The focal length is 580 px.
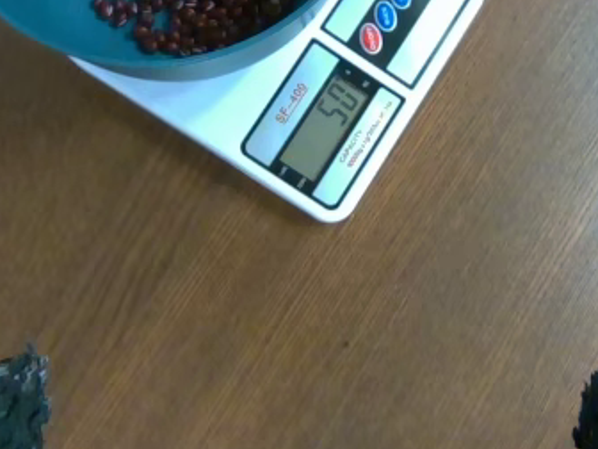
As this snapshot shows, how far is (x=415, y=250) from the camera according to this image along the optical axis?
0.294 metres

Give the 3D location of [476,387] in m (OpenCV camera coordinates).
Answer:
(0.088, 0.080, 0.287)

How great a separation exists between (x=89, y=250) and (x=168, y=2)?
12.9 cm

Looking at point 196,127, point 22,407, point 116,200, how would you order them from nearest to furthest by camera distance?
point 22,407 → point 196,127 → point 116,200

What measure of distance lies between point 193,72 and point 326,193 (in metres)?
0.093

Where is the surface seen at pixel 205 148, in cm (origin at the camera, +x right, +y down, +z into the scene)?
(-4.9, -4.0, 30.3)

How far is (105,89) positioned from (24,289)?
0.110m

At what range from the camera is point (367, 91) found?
28.5cm

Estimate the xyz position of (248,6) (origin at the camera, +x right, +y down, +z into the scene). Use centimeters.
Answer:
(-2.3, -10.1, 26.4)

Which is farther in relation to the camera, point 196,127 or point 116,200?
point 116,200

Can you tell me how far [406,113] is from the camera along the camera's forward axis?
28.6cm

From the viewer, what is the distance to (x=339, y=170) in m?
0.282

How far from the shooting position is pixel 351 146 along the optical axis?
0.283 m

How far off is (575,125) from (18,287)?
0.985 feet

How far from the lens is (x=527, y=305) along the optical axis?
290 millimetres

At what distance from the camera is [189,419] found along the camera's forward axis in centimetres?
28.9

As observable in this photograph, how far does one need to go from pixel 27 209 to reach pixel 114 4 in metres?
0.114

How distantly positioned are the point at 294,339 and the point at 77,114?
0.535 feet

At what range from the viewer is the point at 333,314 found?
0.292m

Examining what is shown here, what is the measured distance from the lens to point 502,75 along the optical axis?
0.302 m

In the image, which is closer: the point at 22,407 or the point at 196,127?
the point at 22,407

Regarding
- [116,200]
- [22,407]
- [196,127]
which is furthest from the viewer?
[116,200]
